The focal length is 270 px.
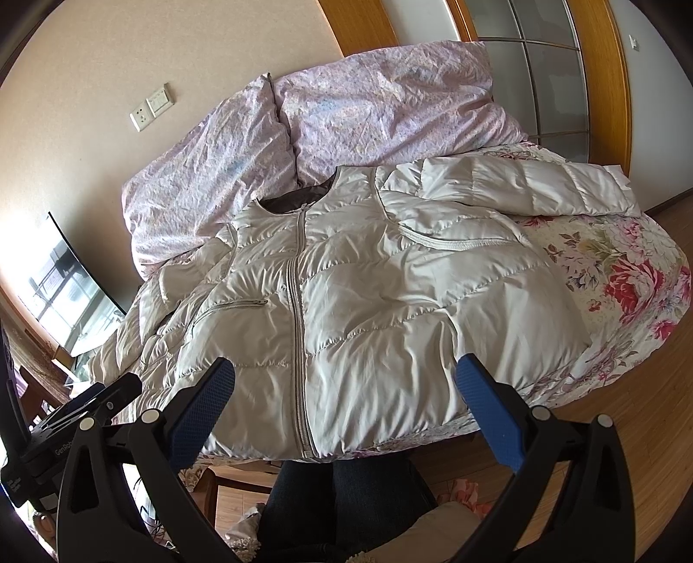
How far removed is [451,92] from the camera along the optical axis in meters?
0.483

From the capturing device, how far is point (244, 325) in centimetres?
29.4

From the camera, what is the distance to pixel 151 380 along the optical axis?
28.5 cm

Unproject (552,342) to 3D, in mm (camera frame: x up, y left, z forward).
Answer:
(-47, -160, 157)

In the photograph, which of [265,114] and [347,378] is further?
[265,114]

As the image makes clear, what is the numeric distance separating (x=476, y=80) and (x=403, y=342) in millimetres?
712

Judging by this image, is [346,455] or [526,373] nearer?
[526,373]

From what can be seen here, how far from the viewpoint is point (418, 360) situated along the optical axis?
0.645 feet

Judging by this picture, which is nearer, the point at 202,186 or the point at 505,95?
the point at 202,186

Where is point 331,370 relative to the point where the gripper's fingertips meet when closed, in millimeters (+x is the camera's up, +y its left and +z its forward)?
(-40, 14, 91)

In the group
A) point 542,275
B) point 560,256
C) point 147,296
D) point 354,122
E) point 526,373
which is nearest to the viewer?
point 526,373

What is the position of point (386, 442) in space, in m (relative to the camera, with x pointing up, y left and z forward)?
(-0.135, -0.034, 0.193)

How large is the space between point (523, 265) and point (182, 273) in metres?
0.580

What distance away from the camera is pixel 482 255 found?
0.229 metres

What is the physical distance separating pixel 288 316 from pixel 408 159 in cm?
45.0

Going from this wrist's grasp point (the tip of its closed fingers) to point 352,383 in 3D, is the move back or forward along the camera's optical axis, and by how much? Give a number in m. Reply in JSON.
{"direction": "forward", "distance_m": 0.075}

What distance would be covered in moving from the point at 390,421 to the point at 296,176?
58.2 cm

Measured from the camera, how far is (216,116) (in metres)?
0.555

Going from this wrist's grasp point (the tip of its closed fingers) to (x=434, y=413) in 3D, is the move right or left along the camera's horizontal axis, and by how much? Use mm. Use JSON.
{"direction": "right", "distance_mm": 66}

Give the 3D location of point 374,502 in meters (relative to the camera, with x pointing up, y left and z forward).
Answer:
(-0.311, -0.040, 0.278)

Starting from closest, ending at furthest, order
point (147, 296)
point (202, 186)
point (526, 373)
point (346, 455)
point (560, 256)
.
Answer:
point (526, 373), point (346, 455), point (560, 256), point (147, 296), point (202, 186)

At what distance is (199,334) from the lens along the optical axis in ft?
0.961

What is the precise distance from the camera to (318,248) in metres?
0.346

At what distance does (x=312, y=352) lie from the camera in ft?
0.834

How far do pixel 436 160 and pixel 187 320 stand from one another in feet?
1.635

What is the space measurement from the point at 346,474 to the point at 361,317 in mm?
297

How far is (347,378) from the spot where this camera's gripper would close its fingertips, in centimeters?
9.0
